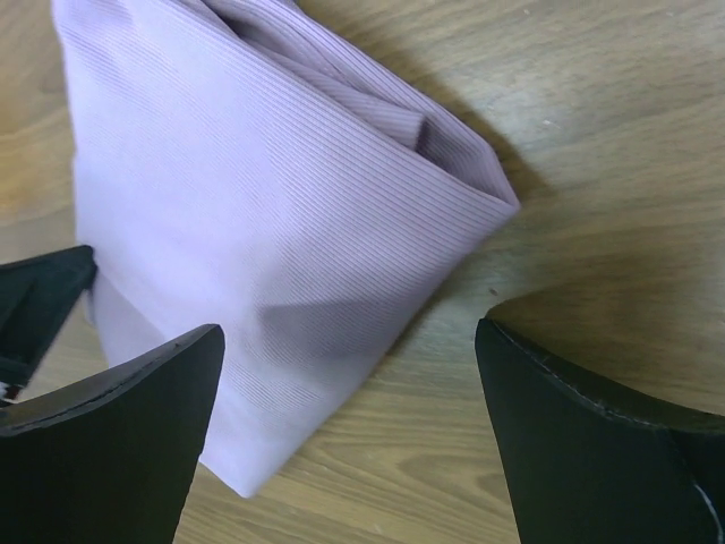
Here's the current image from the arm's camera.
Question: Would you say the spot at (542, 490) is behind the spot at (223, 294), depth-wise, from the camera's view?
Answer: no

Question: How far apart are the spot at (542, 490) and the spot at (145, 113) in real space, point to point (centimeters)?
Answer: 18.7

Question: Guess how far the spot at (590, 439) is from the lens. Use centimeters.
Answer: 7.5

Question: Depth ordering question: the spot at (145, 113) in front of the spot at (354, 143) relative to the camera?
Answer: no

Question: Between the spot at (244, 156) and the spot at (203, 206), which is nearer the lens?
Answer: spot at (244, 156)

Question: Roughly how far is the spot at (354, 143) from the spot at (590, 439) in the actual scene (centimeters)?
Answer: 9.2

